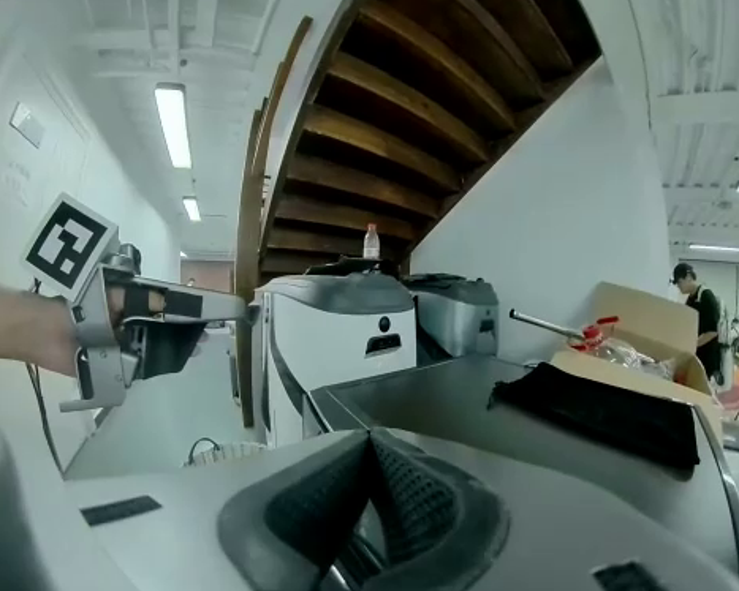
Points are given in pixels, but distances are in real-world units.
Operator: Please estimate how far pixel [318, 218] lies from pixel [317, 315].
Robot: 992 mm
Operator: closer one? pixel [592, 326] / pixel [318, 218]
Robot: pixel [592, 326]
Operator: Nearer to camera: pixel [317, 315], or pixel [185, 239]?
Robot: pixel [317, 315]
